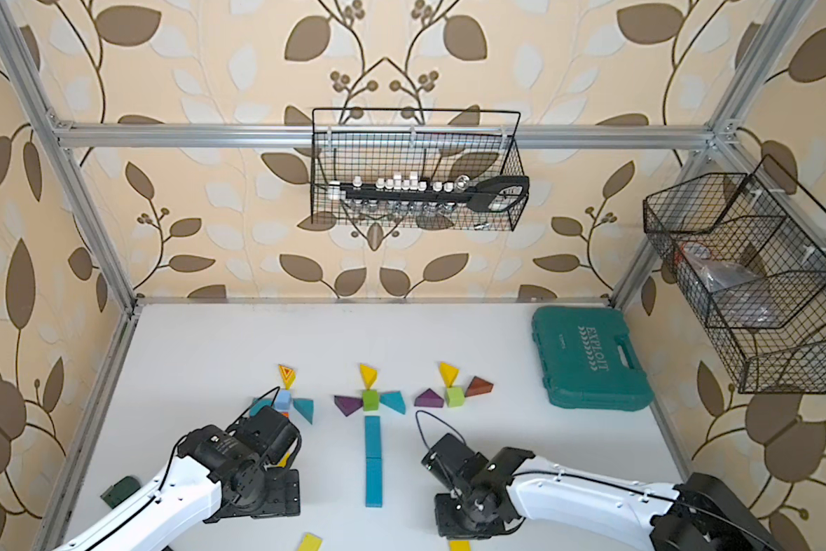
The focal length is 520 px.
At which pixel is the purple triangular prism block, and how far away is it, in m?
(347, 404), 1.034 m
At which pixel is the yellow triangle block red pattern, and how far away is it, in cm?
(288, 375), 106.4 cm
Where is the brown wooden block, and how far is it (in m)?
(478, 385), 1.044 m
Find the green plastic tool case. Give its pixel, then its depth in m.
(588, 358), 1.057 m
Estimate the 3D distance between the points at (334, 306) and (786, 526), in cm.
91.3
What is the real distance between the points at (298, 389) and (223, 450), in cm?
51.1
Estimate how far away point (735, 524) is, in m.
0.464
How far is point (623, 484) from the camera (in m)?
0.525
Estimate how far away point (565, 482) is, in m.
0.567
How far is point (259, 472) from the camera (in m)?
0.596
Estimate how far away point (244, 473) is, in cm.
56.2
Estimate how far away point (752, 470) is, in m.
0.876
